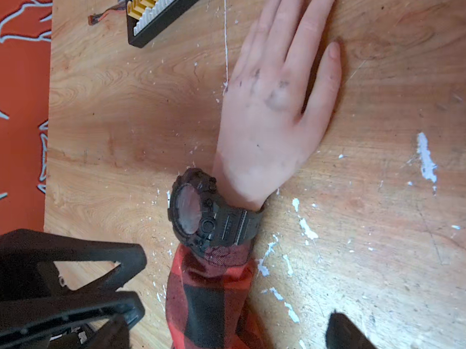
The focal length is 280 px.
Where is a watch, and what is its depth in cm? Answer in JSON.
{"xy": [208, 223], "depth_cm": 20.5}
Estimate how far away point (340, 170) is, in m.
0.201
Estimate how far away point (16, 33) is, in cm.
63.5
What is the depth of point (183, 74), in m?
0.321
